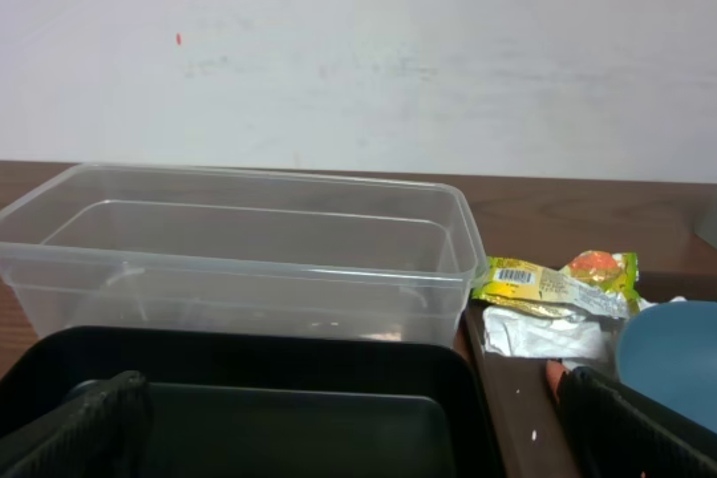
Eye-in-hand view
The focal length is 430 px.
Prompt: What depth does the camera see the black bin at [262, 397] at, in centimeters? Roughly is fine. Answer in JSON.
Response: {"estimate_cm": 28}

Prompt: What depth does the camera see the wrappers at [554, 278] at, in centimeters? Roughly is fine. Answer in JSON.
Response: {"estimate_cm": 36}

Prompt: Should the TCP slide left or right to align with the wrappers at [554, 278]? Answer in JSON.
Response: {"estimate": "right"}

Prompt: What is the lateral distance, with direction, from the gripper tips to the black bin at [262, 397], in centimeters? Roughly is fine. Answer in JSON. Positive means right.
Response: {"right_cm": -6}

